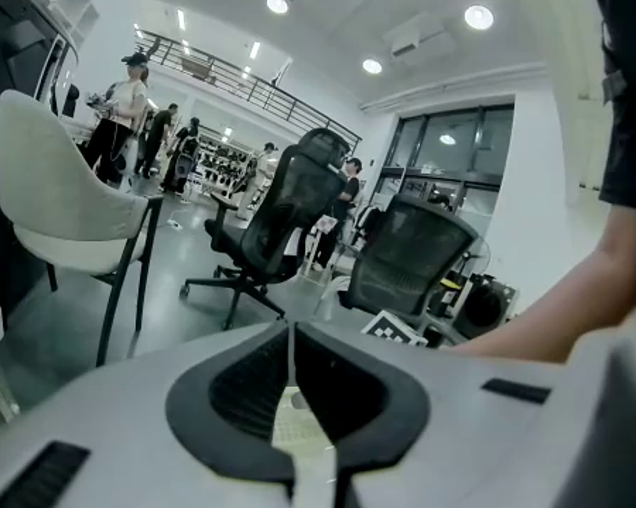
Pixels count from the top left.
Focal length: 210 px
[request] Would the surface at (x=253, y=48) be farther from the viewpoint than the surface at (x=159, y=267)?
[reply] Yes.
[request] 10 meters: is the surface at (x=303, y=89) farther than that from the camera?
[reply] No.
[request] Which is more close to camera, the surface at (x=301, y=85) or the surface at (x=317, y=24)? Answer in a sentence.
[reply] Between the surface at (x=301, y=85) and the surface at (x=317, y=24), the one that comes first in depth is the surface at (x=317, y=24).
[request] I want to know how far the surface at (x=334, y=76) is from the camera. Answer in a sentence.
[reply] The distance from the camera to the surface at (x=334, y=76) is 5.11 meters.
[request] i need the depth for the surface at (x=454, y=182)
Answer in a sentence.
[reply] The range from the camera to the surface at (x=454, y=182) is 4.27 meters.
